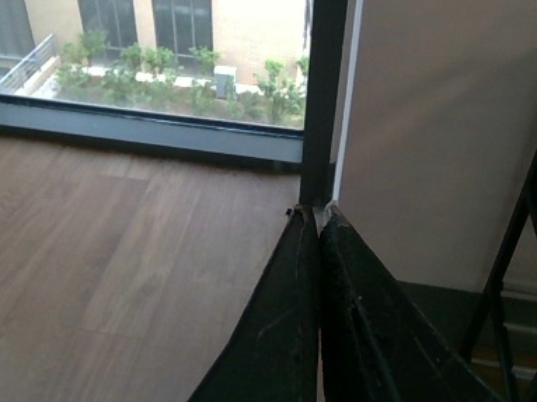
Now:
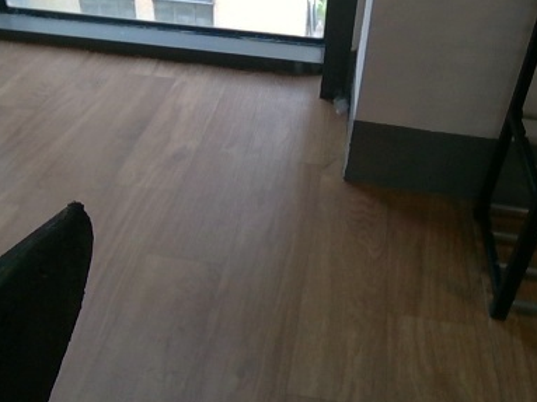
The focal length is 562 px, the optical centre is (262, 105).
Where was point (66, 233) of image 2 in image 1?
on the gripper
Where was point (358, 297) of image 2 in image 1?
hidden
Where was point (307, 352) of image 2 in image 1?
hidden
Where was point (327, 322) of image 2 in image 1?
hidden
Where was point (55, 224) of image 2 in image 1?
on the gripper
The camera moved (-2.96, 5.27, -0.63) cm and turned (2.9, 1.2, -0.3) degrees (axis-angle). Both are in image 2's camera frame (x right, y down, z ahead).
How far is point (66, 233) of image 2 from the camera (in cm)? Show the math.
Same point in image 1: it moves with the camera, so can't triangulate
Depth ≈ 8.9 cm
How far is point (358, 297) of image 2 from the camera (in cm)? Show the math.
Same point in image 1: hidden, so can't triangulate
Depth ≈ 70.1 cm
